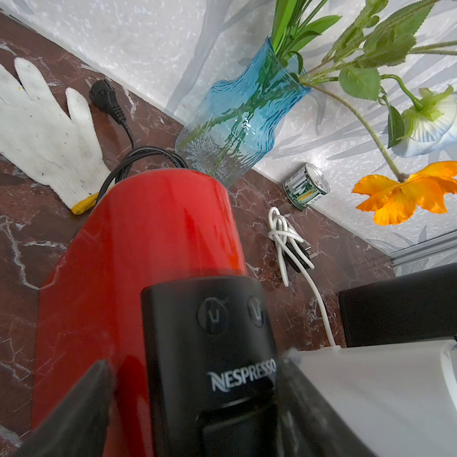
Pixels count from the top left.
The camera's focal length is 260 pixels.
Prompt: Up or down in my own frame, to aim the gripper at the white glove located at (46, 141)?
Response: Up

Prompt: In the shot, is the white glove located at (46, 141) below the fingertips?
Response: No

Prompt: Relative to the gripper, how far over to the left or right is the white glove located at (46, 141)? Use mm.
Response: Left 173 millimetres

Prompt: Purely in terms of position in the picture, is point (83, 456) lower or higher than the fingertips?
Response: Lower

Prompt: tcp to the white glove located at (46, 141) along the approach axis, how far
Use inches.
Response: 9.9 inches

